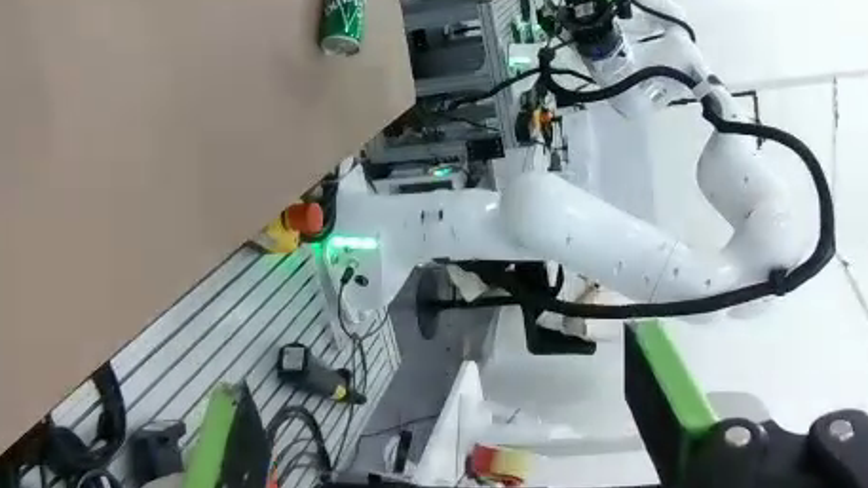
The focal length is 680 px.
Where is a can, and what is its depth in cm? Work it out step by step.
Pixel: (348, 4)
Edges: (321, 3), (366, 5)
Span in the image = √((366 − 321)² + (5 − 3)²) = 45 px
Real span ≈ 5.6 cm
Depth = focal length × real span ÷ span in the image = 680 × 5.6 ÷ 45 = 84.6 cm
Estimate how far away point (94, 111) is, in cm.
46.8
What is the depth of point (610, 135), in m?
2.741
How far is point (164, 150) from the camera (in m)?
0.544
